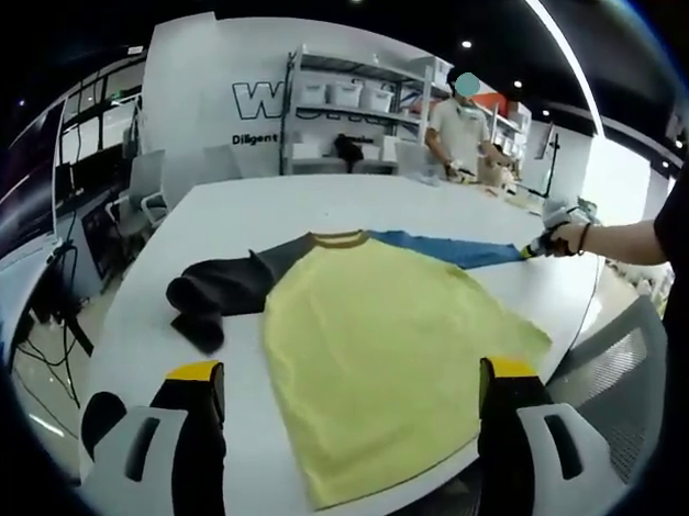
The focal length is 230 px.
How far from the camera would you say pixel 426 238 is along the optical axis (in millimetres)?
514

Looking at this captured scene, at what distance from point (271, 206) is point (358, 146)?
6.527ft

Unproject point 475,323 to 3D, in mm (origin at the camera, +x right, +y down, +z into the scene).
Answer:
(187, 94, 287)

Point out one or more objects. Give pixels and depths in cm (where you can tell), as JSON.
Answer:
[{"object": "person", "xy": [464, 127], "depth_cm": 133.7}, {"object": "white table", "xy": [325, 204], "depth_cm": 68.9}, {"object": "mesh chair", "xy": [611, 376]}]

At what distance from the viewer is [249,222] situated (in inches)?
21.25

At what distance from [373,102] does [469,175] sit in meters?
1.318

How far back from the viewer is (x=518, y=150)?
11.054 feet

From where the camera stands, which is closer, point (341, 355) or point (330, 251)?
point (341, 355)

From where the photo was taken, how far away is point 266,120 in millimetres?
2193

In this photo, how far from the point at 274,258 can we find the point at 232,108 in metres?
2.511

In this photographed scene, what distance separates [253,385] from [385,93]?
2617mm

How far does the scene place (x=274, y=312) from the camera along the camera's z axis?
28.3 cm

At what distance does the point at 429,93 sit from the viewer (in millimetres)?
2070

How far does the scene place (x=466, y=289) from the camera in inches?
14.12

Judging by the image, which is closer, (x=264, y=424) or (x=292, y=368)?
(x=264, y=424)

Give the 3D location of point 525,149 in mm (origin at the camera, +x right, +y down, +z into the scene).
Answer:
(3905, -2367, 3496)

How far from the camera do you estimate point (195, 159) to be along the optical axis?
199.1cm

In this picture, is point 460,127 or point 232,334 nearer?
point 232,334
